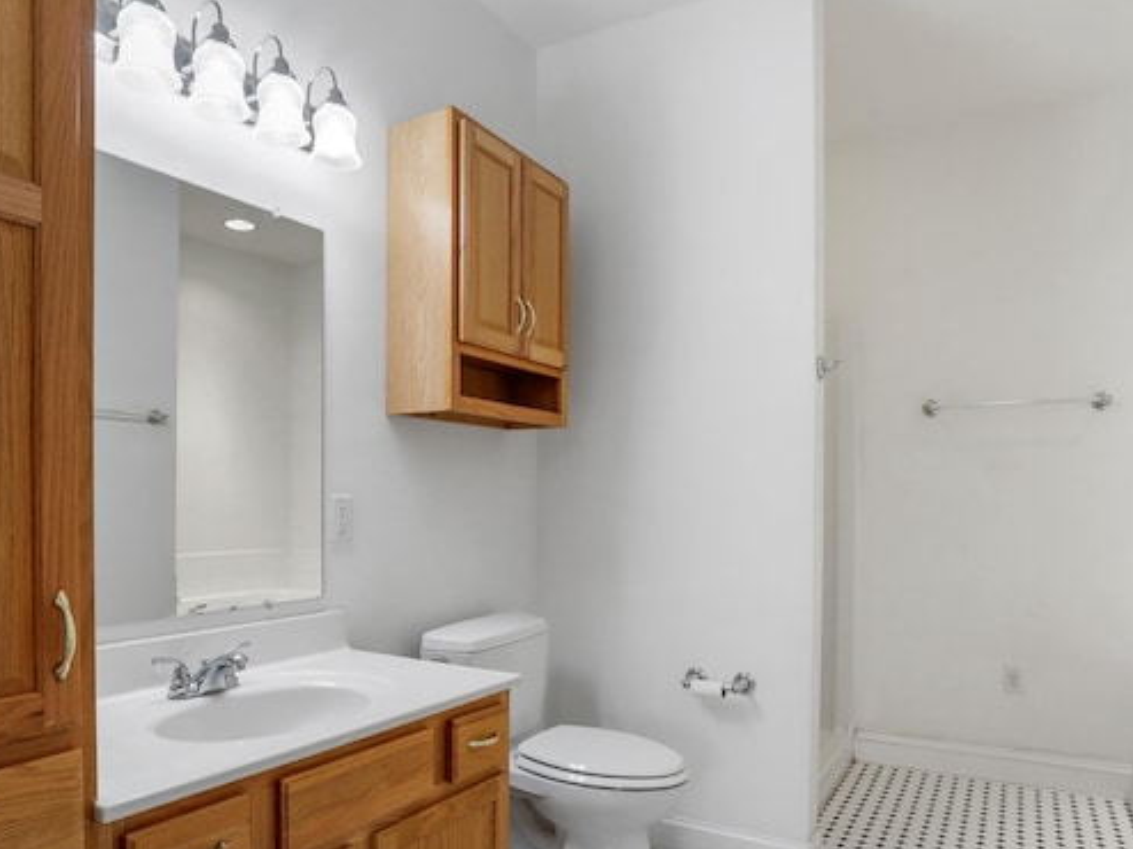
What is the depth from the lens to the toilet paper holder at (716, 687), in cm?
255.5
